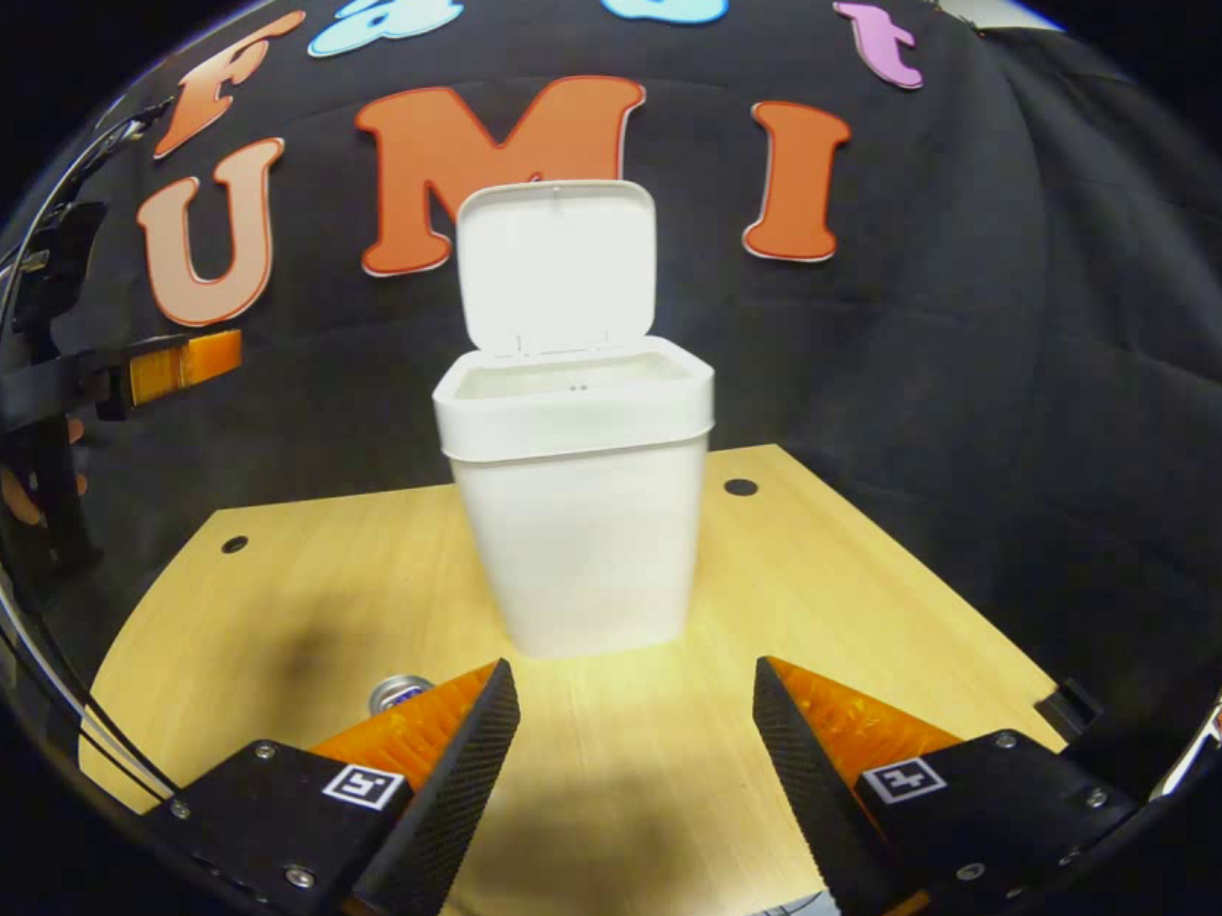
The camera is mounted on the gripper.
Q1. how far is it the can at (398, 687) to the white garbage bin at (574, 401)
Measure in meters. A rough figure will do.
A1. I'd say 0.23 m.

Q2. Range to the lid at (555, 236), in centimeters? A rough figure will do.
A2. It's about 39 cm away.

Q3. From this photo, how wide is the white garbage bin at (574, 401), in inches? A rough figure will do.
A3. About 7 in, judging by the image.

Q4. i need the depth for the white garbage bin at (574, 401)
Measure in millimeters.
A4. About 276 mm.

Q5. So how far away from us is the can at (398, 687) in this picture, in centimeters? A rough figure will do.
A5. The depth is 24 cm.

